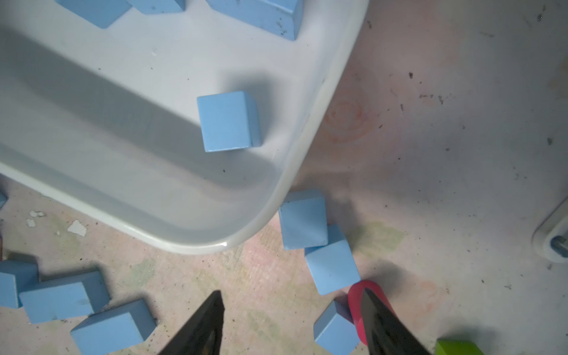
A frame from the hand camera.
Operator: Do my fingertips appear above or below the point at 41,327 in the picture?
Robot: above
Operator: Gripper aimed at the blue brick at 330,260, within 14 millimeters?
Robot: no
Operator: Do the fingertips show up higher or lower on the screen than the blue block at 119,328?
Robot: higher
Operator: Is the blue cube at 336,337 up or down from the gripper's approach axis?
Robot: down
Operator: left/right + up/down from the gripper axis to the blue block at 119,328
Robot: left by 14.1 centimeters; down by 8.7 centimeters
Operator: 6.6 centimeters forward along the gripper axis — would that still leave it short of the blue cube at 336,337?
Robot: no
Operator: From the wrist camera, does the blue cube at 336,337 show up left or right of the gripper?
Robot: right
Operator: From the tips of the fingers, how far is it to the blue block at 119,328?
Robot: 16.9 centimeters
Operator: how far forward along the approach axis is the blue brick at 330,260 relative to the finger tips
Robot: 3.3 centimeters
